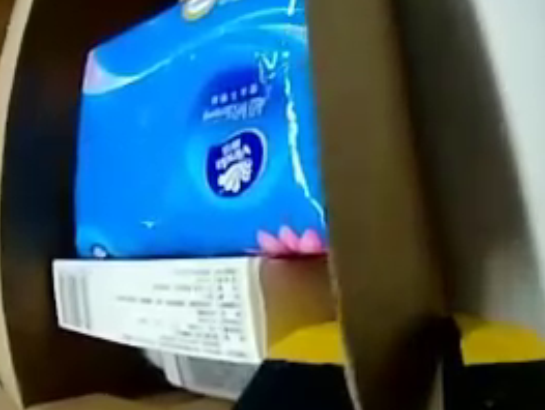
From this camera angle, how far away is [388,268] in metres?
0.104

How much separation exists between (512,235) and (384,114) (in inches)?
2.46

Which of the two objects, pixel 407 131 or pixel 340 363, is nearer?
pixel 340 363

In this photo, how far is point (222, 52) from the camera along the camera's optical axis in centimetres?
13.2

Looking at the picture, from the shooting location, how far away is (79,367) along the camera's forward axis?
177mm

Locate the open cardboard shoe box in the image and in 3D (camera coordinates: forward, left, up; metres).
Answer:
[355, 81], at (0.107, -0.021, 0.031)

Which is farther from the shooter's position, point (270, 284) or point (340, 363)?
point (270, 284)

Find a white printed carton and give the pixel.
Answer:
(156, 305)

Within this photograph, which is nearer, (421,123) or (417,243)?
(417,243)

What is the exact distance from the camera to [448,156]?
0.148 m

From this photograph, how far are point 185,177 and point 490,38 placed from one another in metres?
0.121

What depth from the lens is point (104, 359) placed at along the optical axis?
18.8 cm

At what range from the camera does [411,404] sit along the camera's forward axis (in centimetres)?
10.0

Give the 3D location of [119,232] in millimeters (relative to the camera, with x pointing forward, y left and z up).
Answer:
(161, 59, -12)

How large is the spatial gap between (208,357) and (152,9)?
199 millimetres

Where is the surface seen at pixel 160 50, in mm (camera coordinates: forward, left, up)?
(153, 44, 54)

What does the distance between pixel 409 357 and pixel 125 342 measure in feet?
0.313

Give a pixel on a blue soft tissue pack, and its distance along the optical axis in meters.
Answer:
(197, 131), 0.135 meters

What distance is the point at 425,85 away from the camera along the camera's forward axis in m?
0.155

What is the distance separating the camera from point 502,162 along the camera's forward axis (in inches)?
5.38
